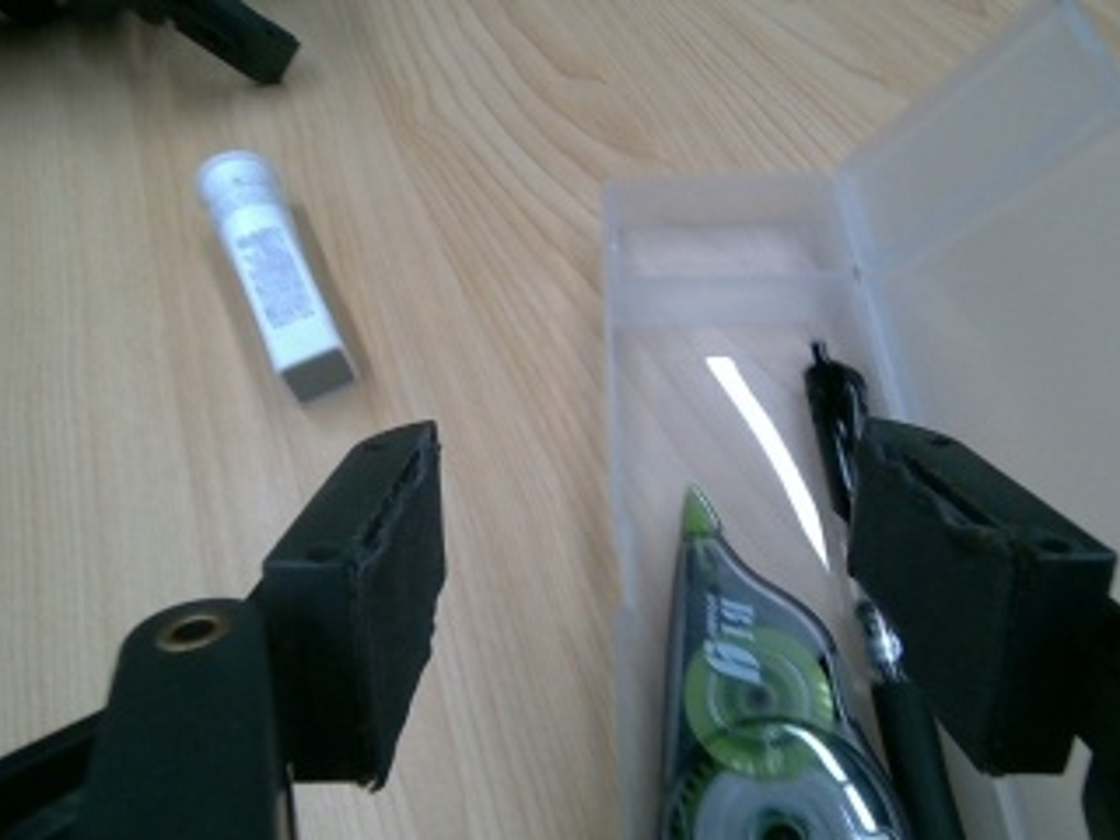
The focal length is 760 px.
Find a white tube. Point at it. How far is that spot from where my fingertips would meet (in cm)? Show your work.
Where the fingertips would meet: at (643, 464), depth ≈ 11.2 cm
White tube: at (274, 271), depth ≈ 22.0 cm
Forward = object depth - fingertip depth = 22.0 - 11.2 = 10.8 cm
Right of the fingertips ≈ -9.8 cm
Down from the fingertips ≈ -5.0 cm
Total distance = sqrt(forward^2 + right^2 + down^2) = sqrt(10.8^2 + (-9.8)^2 + (-5.0)^2) = 15.4 cm
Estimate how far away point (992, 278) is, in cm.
19.3
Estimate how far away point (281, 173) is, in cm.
27.5
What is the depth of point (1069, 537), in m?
0.068
